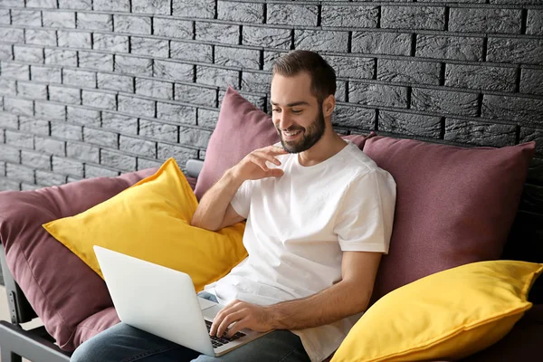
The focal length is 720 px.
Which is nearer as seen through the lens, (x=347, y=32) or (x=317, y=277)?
(x=317, y=277)

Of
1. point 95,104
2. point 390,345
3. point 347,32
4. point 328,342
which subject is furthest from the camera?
point 95,104

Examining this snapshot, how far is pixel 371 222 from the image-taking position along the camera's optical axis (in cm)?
184

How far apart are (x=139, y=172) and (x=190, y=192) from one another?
356 millimetres

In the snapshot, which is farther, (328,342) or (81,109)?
(81,109)

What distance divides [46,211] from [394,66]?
1.17 metres

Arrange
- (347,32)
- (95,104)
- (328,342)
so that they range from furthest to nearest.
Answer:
(95,104) → (347,32) → (328,342)

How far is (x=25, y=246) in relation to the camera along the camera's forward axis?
7.03 feet

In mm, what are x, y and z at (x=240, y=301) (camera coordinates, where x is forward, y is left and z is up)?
(1734, 75, -290)

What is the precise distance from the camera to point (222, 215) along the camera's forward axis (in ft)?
7.18

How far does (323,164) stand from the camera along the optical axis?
77.8 inches

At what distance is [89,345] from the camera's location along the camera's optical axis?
5.96 ft

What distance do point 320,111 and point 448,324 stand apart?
2.65 feet

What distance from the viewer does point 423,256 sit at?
1783 mm

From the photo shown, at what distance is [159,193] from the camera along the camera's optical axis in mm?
2271

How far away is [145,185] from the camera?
7.56 ft

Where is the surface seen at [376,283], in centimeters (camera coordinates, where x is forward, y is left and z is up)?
(188, -27, -27)

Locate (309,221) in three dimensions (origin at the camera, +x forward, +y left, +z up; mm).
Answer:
(1928, -100, -108)

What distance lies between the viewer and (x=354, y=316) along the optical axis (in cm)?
190

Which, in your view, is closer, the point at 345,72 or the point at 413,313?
the point at 413,313

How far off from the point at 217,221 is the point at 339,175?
0.46 metres

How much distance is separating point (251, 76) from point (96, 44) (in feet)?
2.95

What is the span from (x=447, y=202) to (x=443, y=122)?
18.3 inches
